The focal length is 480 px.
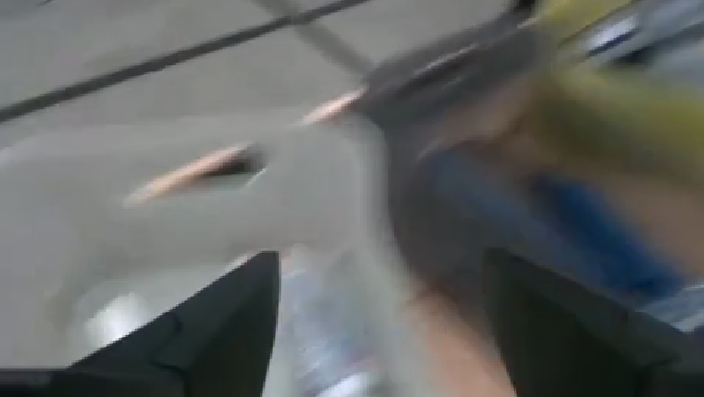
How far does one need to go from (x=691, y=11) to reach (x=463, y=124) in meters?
0.153

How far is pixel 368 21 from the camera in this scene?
2.103 m

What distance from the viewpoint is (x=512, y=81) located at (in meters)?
0.288

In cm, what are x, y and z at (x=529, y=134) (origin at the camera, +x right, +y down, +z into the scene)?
(11.4, -4.1, 30.6)

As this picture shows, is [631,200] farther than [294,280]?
Yes

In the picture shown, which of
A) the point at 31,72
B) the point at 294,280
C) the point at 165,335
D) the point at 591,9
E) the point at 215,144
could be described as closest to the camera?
the point at 165,335

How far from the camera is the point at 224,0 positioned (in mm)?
2133

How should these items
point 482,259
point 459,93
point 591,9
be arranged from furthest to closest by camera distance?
point 591,9, point 459,93, point 482,259

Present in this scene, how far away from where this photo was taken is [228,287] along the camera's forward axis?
0.084m

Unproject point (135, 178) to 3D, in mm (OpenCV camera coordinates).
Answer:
(-89, -8, 193)

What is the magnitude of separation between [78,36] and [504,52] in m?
2.058

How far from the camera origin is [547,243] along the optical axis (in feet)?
0.813

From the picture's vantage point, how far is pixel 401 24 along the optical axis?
2.115 meters

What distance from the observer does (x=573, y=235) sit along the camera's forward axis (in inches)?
10.29

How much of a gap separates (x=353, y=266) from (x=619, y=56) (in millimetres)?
221

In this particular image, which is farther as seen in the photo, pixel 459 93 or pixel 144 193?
pixel 459 93

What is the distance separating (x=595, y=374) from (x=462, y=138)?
245 millimetres

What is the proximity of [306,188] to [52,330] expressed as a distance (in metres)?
0.118

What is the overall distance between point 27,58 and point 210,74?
0.701m

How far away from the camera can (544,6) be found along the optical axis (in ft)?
1.109

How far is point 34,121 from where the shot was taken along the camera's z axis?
1521mm

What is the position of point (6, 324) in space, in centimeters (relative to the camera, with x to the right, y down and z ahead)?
(-11.9, 4.3, 16.1)

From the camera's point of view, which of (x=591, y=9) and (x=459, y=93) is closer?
(x=459, y=93)
